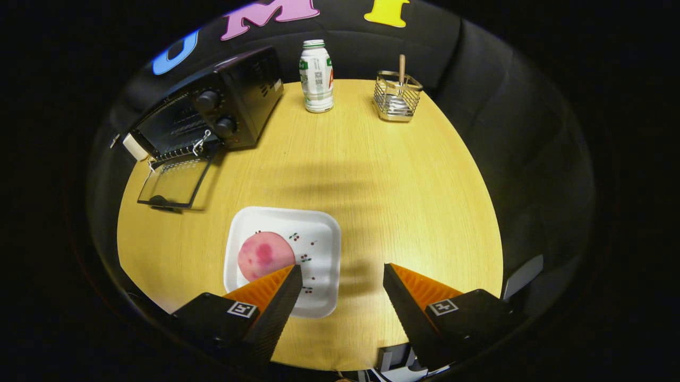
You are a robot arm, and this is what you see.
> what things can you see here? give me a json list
["toaster oven", "white bottle", "wire basket", "white tray", "round pink item", "wooden table", "colourful letters", "gripper fingers"]
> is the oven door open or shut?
open, folded down
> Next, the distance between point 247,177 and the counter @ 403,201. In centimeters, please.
Roughly 25.3 centimetres.
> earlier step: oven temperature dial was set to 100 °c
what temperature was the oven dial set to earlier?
100 °c
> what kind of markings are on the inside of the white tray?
it has small dark marks scattered over its white surface.
